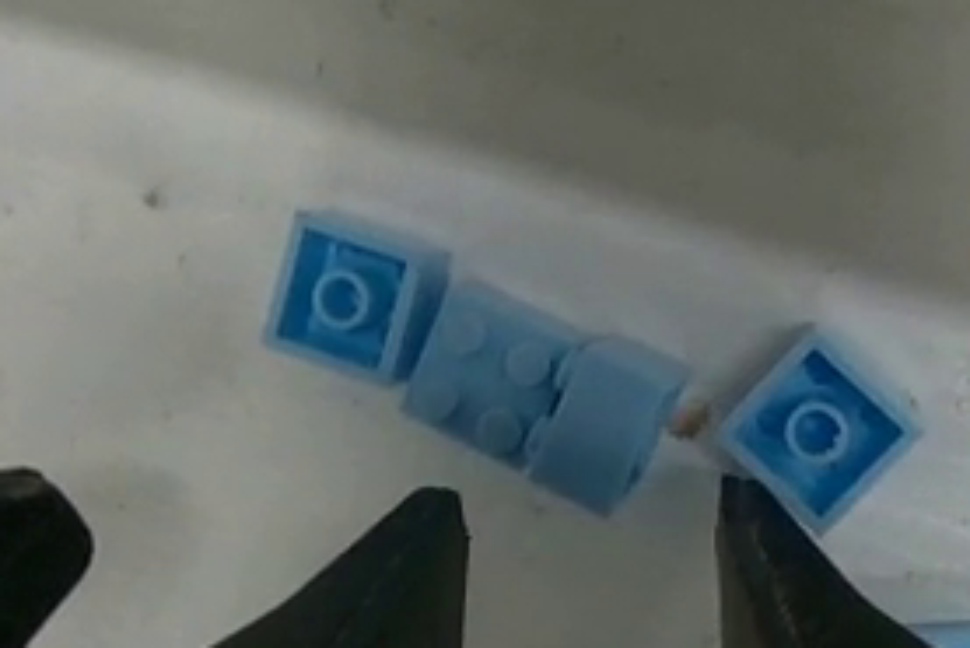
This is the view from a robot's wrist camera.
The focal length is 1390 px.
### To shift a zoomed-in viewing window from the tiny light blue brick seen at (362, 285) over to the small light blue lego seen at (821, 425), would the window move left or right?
right

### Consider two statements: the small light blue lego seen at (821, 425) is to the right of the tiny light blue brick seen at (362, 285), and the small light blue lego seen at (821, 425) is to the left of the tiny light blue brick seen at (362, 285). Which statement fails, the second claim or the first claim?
the second claim

